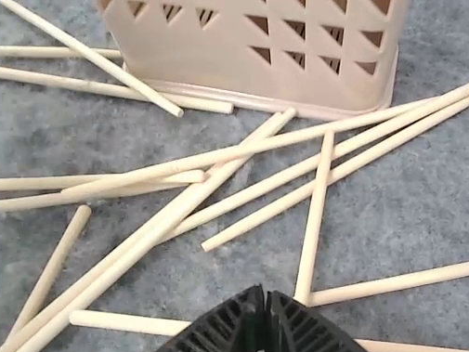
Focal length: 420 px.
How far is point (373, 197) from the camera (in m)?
0.19
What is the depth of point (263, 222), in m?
0.19
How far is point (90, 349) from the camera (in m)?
0.17
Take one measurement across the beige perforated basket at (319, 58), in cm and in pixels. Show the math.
Physical size ≈ 13.3 cm
Opposite edges: (124, 59), (396, 59)
Size in pixels = 396 − 124 = 272 px
